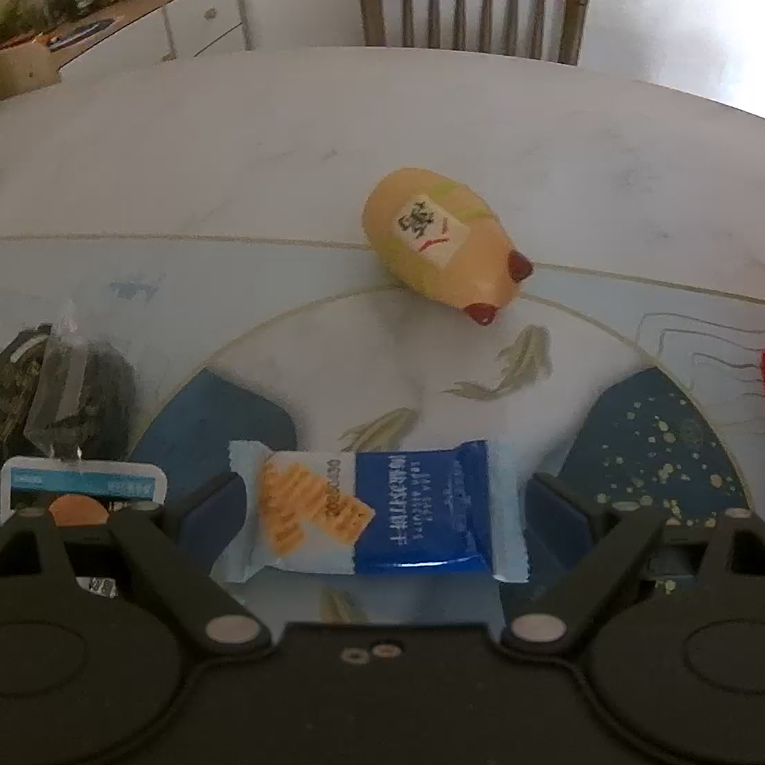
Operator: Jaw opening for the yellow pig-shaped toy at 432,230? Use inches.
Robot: 1.8
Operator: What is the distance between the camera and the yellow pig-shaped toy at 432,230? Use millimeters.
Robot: 192
